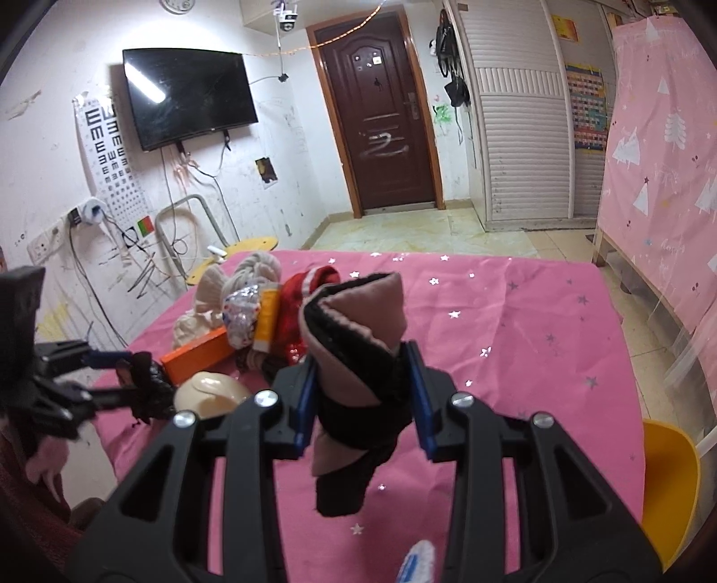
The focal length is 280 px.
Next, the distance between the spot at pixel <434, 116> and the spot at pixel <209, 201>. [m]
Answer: 1.94 metres
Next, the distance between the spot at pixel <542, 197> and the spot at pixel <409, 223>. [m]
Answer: 1.17 metres
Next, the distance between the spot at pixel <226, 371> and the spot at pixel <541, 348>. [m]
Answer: 0.28 metres
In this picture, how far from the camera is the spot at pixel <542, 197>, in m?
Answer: 1.68 metres
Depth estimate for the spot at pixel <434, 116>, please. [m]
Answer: 2.05 metres
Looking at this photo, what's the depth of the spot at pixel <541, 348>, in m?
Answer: 0.18 metres
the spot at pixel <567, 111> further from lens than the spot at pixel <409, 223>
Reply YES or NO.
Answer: NO
